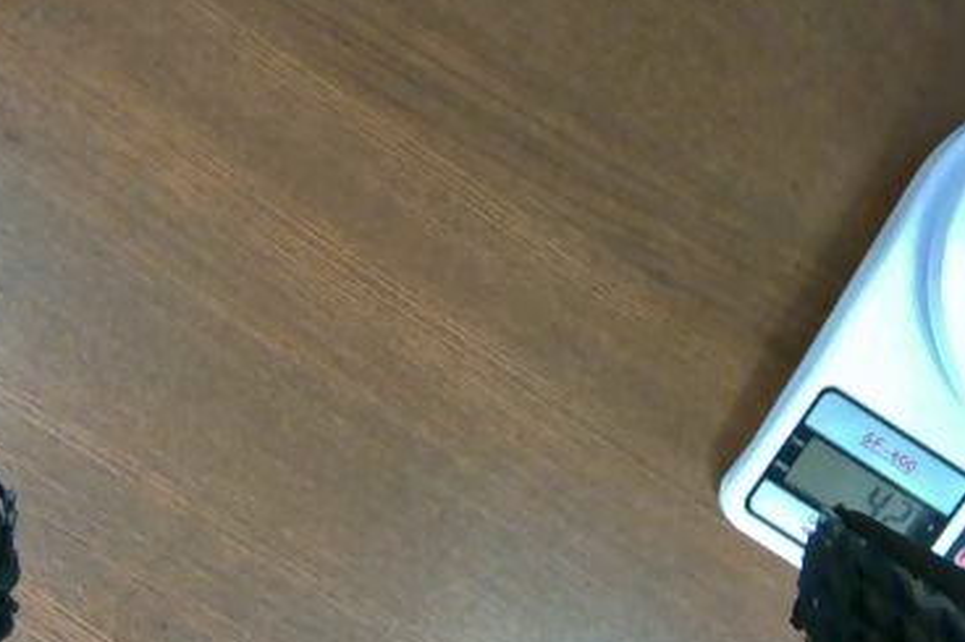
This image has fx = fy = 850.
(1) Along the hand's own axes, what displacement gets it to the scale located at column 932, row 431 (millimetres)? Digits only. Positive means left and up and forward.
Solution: [-185, -122, 177]
